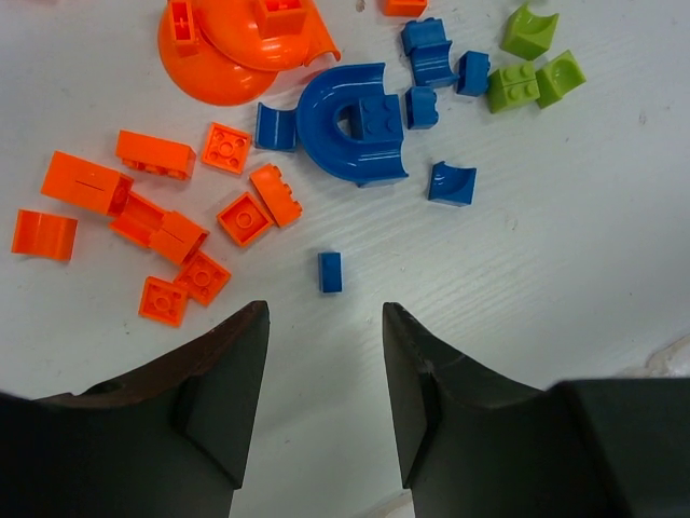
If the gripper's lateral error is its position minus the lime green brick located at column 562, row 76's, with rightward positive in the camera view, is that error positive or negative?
Negative
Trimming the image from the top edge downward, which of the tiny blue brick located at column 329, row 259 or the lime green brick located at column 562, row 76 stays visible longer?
The tiny blue brick
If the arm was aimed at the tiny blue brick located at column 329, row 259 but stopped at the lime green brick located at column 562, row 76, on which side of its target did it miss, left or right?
Right
